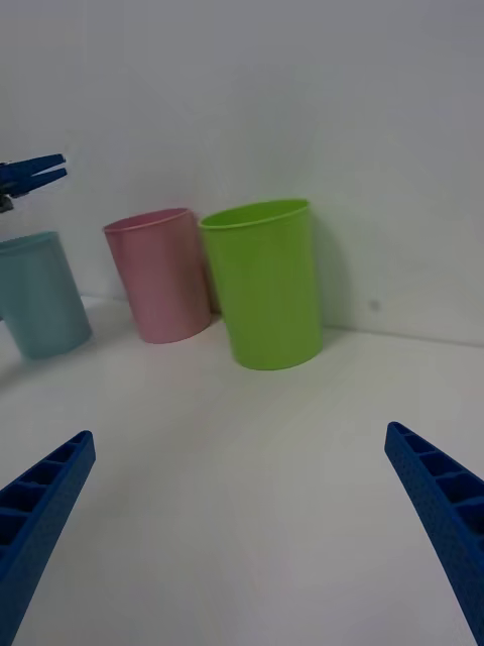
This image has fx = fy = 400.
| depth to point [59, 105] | 31 inches |
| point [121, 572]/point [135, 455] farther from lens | point [135, 455] |
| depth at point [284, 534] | 14 inches |
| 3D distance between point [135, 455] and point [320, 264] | 15 inches |
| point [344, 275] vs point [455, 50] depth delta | 8 inches |
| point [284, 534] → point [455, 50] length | 19 inches |
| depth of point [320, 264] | 24 inches |
